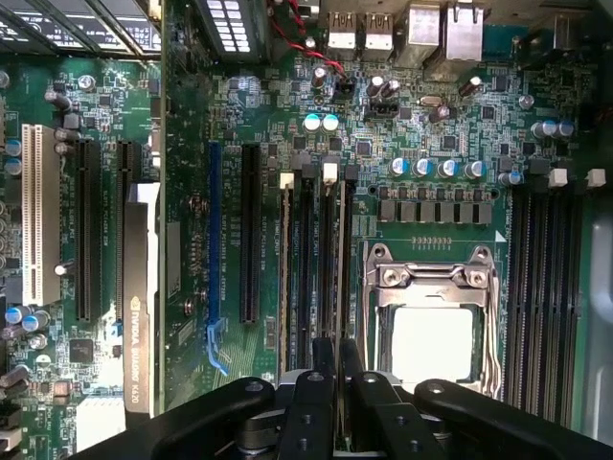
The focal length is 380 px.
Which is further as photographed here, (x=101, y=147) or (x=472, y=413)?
(x=101, y=147)

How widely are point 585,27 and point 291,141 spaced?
0.153 metres

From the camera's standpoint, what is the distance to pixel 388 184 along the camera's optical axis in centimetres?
19.8

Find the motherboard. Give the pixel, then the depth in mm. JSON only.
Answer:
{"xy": [420, 124], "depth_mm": 198}

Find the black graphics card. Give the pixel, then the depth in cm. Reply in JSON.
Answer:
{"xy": [141, 296], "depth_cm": 12.6}

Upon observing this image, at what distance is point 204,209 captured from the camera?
0.172 m

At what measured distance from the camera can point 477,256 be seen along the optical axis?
0.201 metres

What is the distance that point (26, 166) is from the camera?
0.174m

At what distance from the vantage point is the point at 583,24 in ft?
0.588

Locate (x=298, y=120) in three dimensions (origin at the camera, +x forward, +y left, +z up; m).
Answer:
(0.195, 0.004, 0.059)

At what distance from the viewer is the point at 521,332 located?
0.664 feet

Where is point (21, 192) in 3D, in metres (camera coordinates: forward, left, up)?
(0.185, 0.141, 0.021)

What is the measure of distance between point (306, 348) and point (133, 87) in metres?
0.160

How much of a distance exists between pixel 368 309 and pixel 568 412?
0.420 ft

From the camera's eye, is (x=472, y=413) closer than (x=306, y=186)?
Yes

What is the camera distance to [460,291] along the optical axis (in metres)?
0.197

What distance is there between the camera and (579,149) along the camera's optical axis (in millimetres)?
203

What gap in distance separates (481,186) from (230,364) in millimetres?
164
